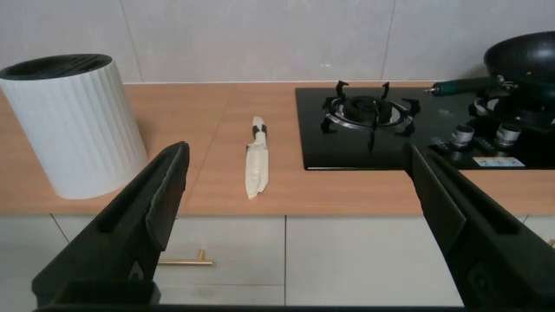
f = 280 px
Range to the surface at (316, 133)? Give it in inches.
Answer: 23.3 inches.
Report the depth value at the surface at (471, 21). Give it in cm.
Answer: 80.5 centimeters.
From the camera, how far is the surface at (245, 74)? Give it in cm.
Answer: 90.8 centimeters.
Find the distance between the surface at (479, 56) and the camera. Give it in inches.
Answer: 33.9 inches.
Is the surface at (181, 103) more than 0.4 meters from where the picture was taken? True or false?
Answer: True.
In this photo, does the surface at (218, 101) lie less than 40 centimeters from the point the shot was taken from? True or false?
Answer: False.
